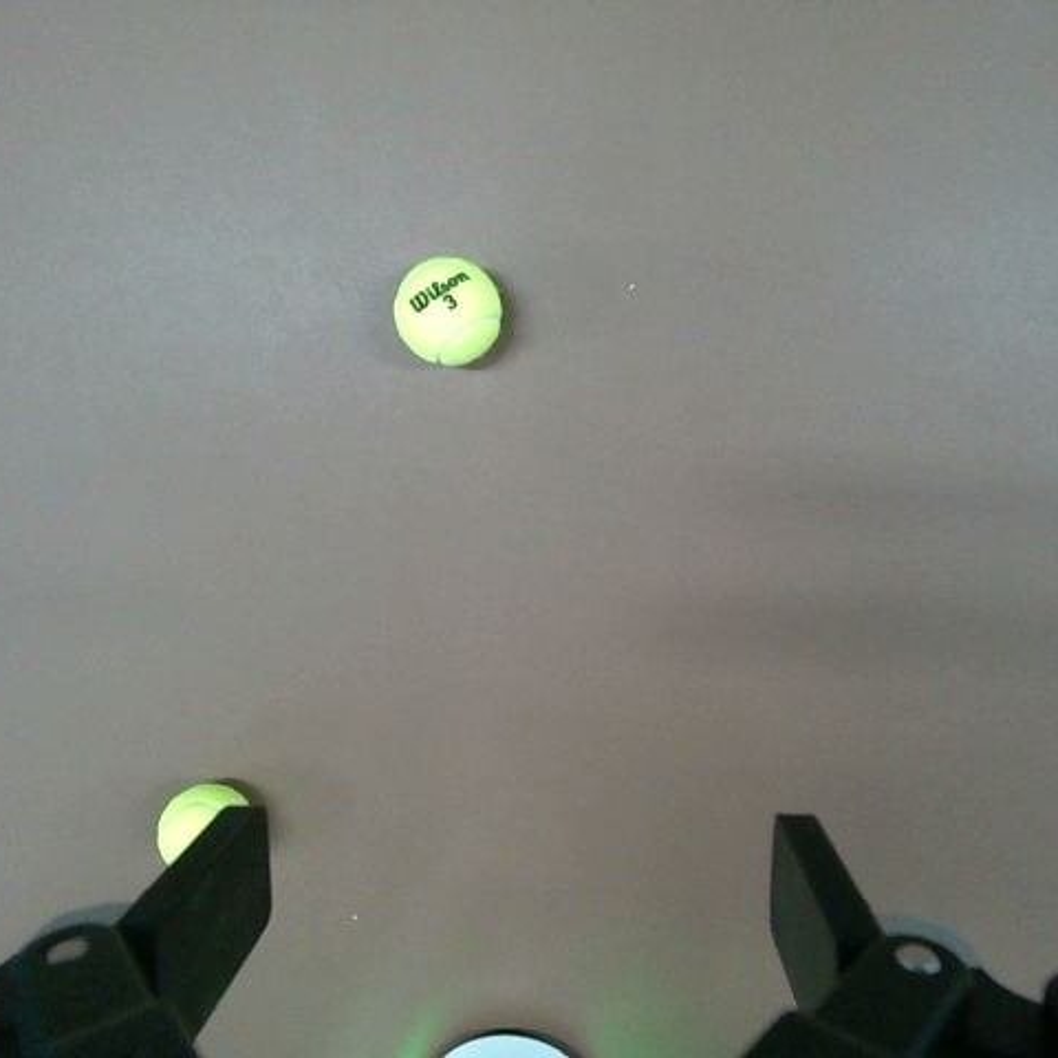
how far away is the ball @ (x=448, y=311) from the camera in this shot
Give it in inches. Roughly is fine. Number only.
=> 21
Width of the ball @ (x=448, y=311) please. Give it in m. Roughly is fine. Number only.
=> 0.07
